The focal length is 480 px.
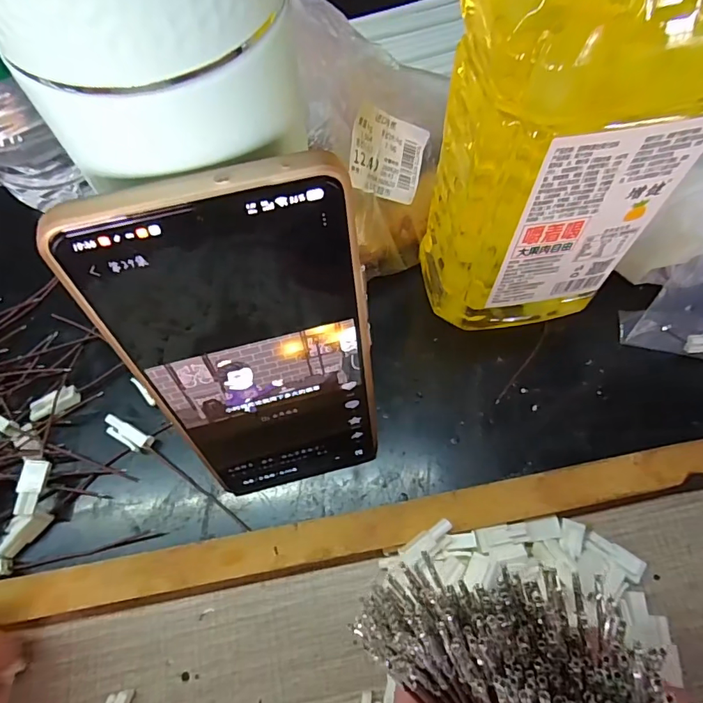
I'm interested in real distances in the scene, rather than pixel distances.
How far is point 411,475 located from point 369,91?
18.6cm

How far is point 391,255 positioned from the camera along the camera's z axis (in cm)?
27.2

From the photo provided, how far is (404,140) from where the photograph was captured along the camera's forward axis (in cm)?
24.3

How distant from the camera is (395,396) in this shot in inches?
10.47

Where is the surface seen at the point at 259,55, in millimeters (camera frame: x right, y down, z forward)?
(-21, -68, 110)

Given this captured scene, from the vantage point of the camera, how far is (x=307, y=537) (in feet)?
0.701

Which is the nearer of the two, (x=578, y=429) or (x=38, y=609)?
(x=38, y=609)

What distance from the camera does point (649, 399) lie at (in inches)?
10.37

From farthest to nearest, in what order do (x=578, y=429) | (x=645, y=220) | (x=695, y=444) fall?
(x=578, y=429) > (x=695, y=444) > (x=645, y=220)

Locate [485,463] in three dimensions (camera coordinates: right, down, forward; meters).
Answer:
(0.069, 0.058, 0.246)

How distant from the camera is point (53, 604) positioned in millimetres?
203

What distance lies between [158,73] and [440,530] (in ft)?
0.618

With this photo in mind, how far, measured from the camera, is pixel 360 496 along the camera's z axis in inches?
9.56

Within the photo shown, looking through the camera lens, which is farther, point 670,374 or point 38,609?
point 670,374

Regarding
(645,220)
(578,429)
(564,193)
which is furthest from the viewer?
(578,429)

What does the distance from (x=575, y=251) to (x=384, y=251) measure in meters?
0.098

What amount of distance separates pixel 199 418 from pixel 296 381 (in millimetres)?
41

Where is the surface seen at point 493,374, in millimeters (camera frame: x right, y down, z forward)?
(80, 13, 269)

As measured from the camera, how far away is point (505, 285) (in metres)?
0.228

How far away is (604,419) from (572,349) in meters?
0.042

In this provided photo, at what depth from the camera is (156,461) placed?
253 mm

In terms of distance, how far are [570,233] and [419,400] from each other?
0.113 metres
